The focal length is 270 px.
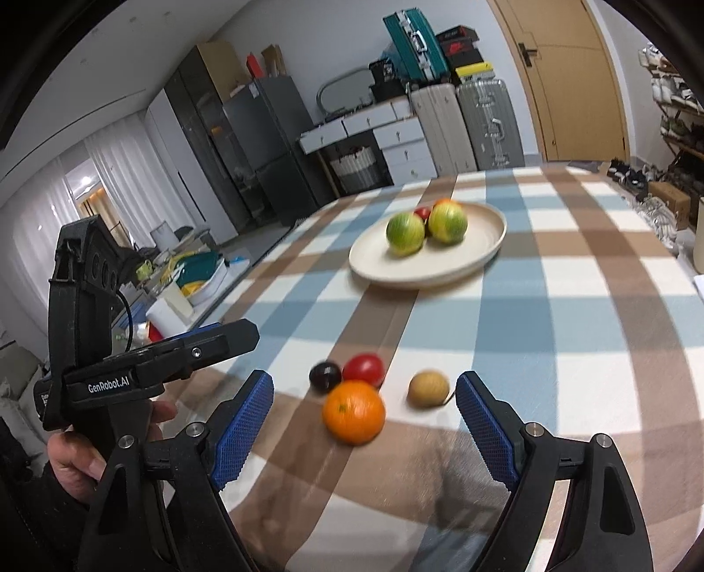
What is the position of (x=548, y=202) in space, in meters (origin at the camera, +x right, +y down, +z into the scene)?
(0.282, -0.157, 0.323)

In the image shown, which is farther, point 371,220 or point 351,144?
point 351,144

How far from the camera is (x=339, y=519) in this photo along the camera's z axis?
0.128 metres

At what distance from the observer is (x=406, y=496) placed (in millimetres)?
129

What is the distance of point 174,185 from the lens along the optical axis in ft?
8.823

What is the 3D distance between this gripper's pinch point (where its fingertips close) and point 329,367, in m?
0.085

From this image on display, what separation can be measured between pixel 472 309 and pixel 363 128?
1.908 m

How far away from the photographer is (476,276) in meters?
0.259

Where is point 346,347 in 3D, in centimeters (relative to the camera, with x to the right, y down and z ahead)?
(-1.7, 3.9, 25.0)

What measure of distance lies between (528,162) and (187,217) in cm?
398.6

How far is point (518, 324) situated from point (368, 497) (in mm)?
170

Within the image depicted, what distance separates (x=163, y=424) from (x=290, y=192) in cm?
231.6

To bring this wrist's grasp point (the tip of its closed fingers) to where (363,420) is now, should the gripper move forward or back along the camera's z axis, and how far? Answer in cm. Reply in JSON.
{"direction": "forward", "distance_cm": 2.2}

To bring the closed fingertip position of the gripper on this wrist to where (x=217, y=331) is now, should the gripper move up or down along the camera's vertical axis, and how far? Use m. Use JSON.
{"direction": "up", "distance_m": 0.022}

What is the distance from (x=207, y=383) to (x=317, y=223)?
0.434 m

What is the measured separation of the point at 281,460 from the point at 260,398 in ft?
0.373

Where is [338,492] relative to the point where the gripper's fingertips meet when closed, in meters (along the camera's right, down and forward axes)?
(-0.018, 0.085, 0.015)

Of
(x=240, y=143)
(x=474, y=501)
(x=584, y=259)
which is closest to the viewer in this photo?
(x=474, y=501)

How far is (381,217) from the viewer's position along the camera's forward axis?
487mm

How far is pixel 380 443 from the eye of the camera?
0.164 metres

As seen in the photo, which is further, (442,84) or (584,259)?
(442,84)

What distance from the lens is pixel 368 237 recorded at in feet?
1.232

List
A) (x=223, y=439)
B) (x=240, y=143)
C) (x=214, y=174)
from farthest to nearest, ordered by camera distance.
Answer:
(x=214, y=174)
(x=240, y=143)
(x=223, y=439)

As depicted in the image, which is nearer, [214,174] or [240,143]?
[240,143]

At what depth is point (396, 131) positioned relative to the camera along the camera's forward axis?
159.4cm

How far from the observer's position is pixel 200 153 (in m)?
2.285

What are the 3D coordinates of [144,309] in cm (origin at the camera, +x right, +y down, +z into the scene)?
(-89.9, 1.8, 83.0)
